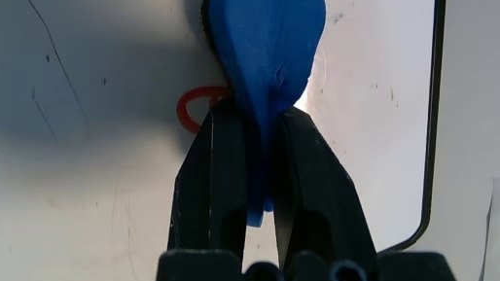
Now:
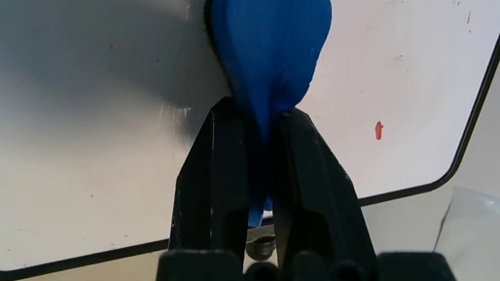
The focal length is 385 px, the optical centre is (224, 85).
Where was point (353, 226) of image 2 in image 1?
on the gripper
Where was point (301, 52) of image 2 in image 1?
on the gripper
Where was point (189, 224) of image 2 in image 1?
on the gripper
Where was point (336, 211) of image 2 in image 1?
on the gripper
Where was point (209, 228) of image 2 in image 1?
on the gripper
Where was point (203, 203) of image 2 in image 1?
on the gripper
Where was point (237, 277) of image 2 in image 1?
on the gripper
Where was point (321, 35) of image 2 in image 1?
on the gripper
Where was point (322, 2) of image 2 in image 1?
on the gripper
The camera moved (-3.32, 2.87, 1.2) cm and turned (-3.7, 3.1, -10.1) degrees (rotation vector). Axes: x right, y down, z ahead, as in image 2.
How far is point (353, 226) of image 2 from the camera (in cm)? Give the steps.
Match in image 1: it moves with the camera, so can't triangulate
Depth by eye ≈ 7.5 cm
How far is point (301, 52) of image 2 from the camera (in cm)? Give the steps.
Match in image 1: it moves with the camera, so can't triangulate
Depth by eye ≈ 10.9 cm
